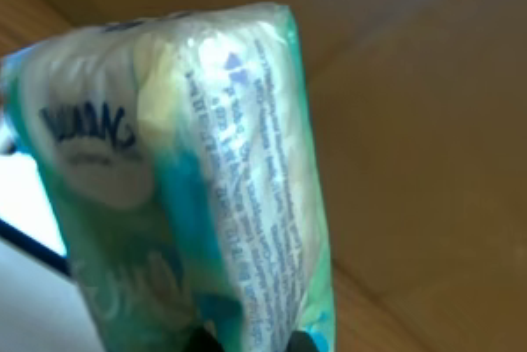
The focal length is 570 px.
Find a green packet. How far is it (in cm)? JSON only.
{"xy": [158, 111], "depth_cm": 7.1}
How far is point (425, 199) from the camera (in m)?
0.321
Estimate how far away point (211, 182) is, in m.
0.074
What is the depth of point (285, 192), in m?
0.090
